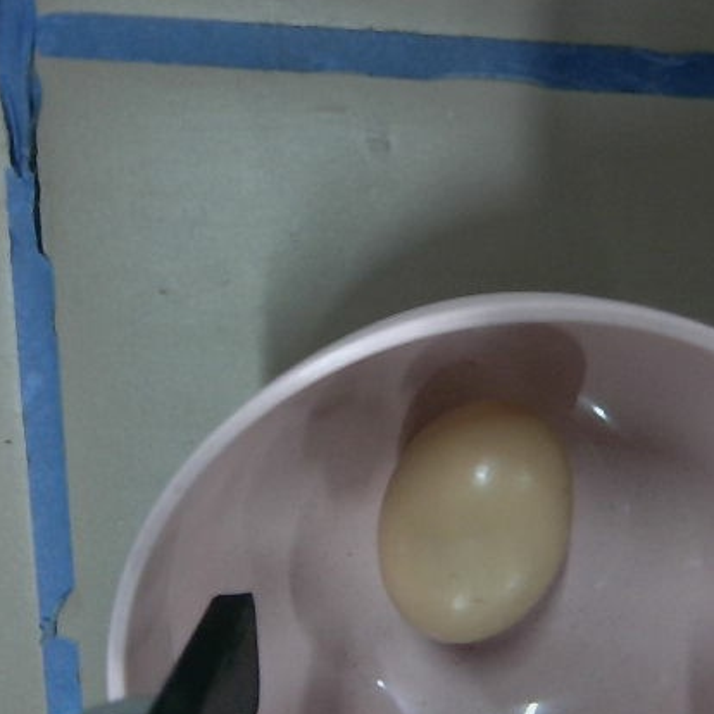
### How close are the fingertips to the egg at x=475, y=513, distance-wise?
2.2 cm

